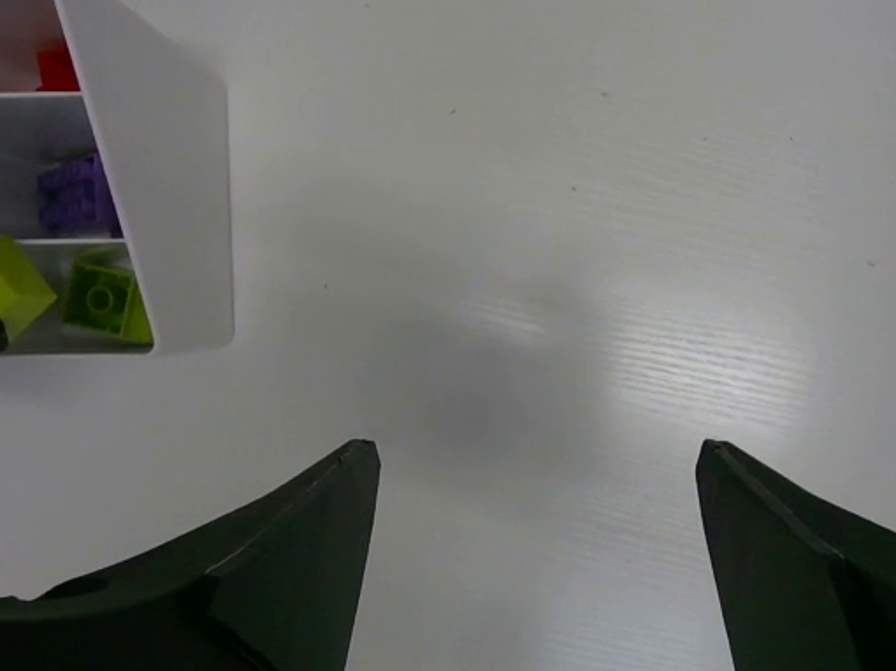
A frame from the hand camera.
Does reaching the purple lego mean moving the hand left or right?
Should be left.
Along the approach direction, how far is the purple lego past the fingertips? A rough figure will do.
Estimated 18 centimeters.
